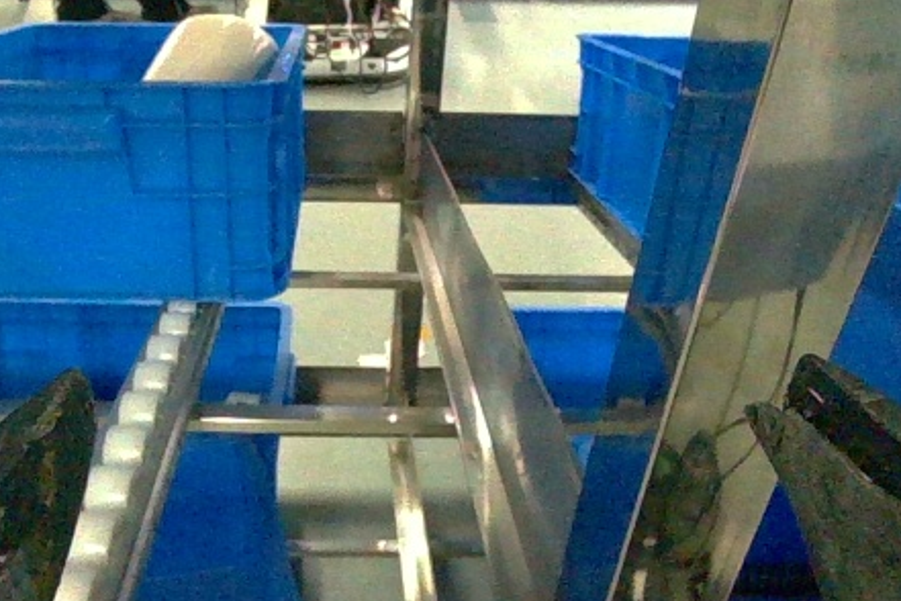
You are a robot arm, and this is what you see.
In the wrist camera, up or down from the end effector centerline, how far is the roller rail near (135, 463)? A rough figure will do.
Down 28 centimetres.
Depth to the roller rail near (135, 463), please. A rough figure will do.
45 centimetres.
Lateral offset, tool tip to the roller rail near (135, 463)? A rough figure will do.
Left 13 centimetres.
